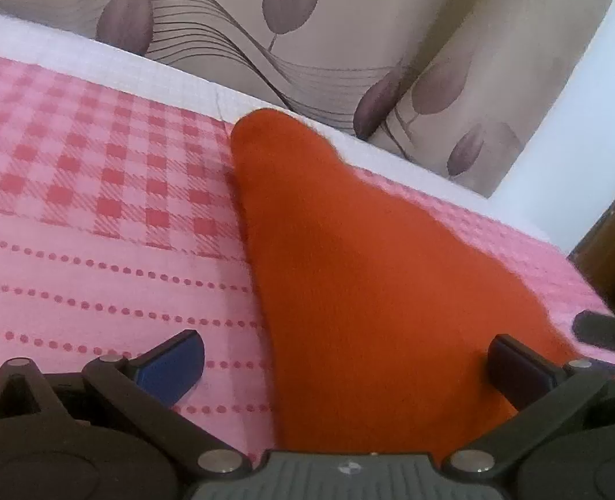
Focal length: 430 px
Looking through the camera, the spot at (x=494, y=168) is about 578 millimeters away.
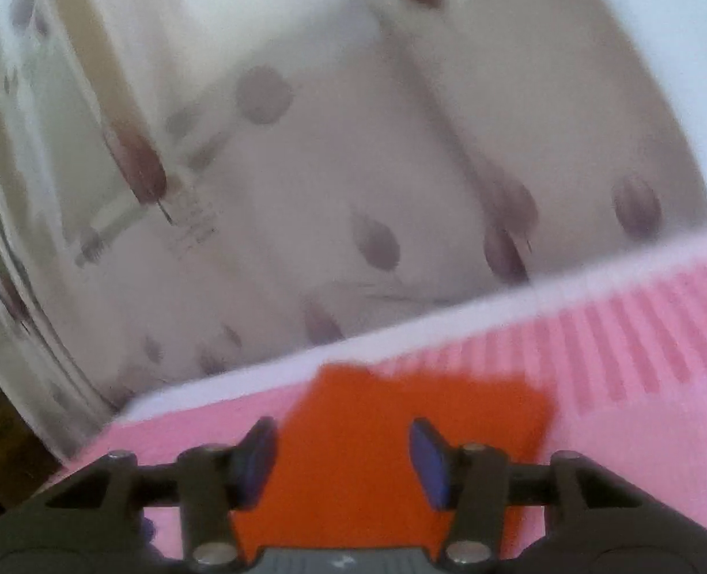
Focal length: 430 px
Looking through the camera, the spot at (x=182, y=247) is about 564 millimeters away.
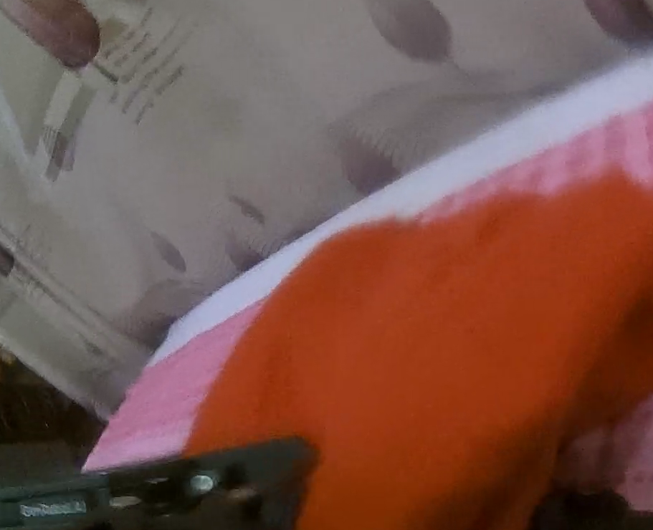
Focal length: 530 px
Looking through the camera, the spot at (x=251, y=132) is about 528 millimeters away.
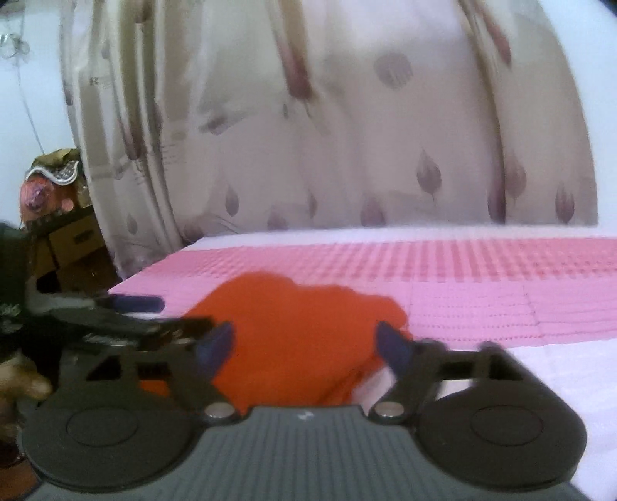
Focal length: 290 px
Looking through the camera, the spot at (x=193, y=130) is about 697 millimeters away.
